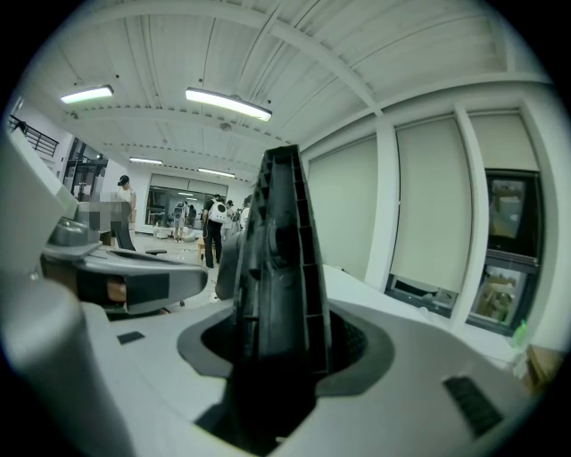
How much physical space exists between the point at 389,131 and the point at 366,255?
1.59 meters

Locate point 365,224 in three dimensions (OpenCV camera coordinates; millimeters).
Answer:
(1014, -74, 1587)

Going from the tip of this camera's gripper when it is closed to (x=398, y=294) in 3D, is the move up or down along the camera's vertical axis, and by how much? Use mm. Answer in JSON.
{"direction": "down", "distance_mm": 792}

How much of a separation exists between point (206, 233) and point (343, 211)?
2.46 metres

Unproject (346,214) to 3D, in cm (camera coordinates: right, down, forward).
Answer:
(87.3, -22.5, 185.1)

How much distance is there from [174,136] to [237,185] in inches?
93.47

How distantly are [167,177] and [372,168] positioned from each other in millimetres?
5767

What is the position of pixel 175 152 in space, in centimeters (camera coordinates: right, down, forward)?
(-314.2, -221.2, 285.6)

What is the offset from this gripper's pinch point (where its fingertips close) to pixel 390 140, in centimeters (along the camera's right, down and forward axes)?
(125.2, -112.7, 109.1)

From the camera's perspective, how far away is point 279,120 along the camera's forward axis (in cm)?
192.1

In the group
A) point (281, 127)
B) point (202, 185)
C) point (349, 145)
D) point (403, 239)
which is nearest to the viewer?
point (403, 239)

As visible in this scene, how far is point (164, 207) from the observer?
146.99 inches

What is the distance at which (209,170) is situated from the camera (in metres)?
3.55

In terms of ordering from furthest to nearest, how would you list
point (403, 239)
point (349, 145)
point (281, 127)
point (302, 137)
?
point (302, 137) → point (281, 127) → point (349, 145) → point (403, 239)

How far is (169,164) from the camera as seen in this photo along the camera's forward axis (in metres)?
3.42

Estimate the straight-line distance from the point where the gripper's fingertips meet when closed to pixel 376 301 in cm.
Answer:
142.0

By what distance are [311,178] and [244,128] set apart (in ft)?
5.34

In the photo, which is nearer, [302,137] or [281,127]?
[281,127]

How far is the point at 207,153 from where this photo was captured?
3.16m

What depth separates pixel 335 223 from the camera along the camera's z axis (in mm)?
2011

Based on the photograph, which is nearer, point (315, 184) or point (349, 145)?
point (349, 145)

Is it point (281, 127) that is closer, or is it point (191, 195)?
point (281, 127)

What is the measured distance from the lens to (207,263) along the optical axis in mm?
2420

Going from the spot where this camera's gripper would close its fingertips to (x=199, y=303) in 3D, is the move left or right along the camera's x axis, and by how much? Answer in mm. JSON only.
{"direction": "left", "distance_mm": 1051}

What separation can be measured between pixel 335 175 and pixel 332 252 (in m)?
1.27

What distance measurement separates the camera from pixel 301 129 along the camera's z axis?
2.13m

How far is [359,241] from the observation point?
5.373ft
